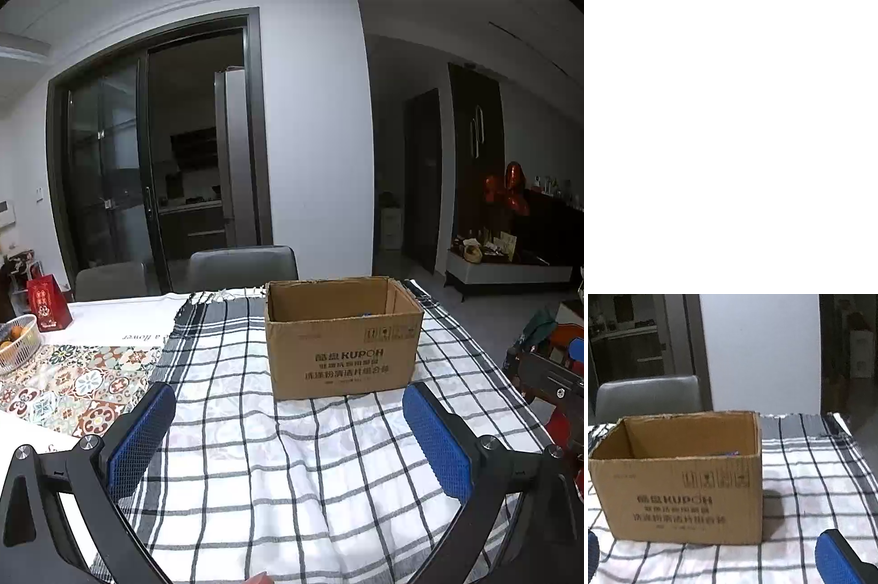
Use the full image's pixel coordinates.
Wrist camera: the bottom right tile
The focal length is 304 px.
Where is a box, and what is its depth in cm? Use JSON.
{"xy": [683, 494], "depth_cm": 38.4}
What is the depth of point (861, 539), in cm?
39.1
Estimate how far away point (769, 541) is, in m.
0.422
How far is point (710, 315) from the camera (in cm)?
141.3
